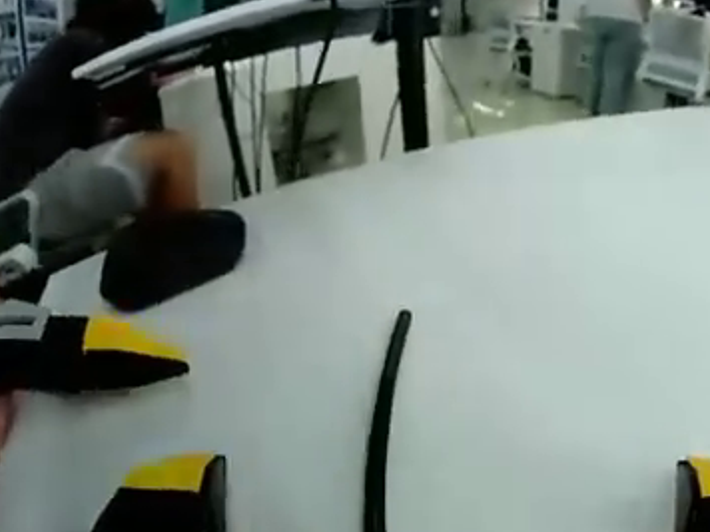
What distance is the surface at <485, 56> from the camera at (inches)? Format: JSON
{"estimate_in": 170.5}

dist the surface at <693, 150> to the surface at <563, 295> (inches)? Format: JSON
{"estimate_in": 12.7}

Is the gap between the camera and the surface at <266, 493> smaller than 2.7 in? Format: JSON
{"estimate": false}

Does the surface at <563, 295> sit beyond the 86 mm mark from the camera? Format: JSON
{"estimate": true}

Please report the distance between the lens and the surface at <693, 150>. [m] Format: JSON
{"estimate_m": 0.330}

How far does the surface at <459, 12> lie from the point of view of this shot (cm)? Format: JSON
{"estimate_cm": 471.9}

